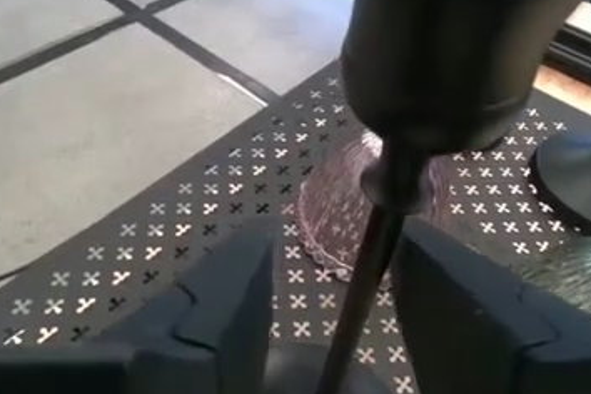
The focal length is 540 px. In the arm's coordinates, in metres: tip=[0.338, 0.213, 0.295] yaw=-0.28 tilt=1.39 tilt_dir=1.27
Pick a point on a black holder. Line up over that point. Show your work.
Black holder: at (580, 161)
Spot straight below the gripper: (336, 241)
Error right in the picture ≈ 0.143 m
Error up in the picture ≈ 0.146 m
Picture right, in the arm's axes = (cos(yaw), sin(yaw)) = (cos(-0.28), sin(-0.28)) = (0.961, -0.276)
Picture up, in the arm's axes = (-sin(yaw), cos(yaw)) = (0.276, 0.961)
Move = error right × picture right + error up × picture up = 0.143 × (0.961, -0.276) + 0.146 × (0.276, 0.961) = (0.178, 0.101) m
Goal = tip + move = (0.338, 0.213) + (0.178, 0.101) = (0.516, 0.314) m
Length of the move = √(0.178² + 0.101²) = 0.205 m
Lined up before the move (within 0.02 m)? 0.205 ≥ 0.02, so no
